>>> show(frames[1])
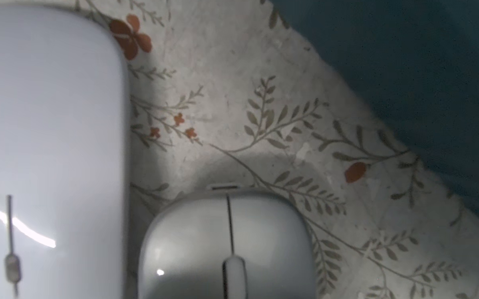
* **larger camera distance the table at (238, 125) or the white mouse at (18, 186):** the table
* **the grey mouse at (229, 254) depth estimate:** 7.8cm
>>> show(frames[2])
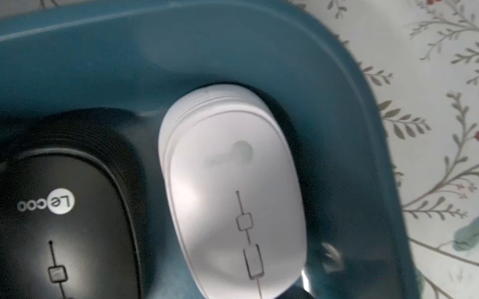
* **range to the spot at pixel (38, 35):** 7.6cm
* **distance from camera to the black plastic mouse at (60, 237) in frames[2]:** 10.3cm
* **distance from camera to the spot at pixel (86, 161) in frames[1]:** 8.1cm
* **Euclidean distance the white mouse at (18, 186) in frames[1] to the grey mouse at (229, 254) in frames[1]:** 6.4cm
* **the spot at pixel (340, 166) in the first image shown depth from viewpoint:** 11.3cm
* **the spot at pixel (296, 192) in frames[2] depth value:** 11.2cm
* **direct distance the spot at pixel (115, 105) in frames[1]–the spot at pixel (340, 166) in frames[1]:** 8.8cm
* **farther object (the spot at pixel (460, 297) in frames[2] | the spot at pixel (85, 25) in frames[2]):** the spot at pixel (460, 297) in frames[2]
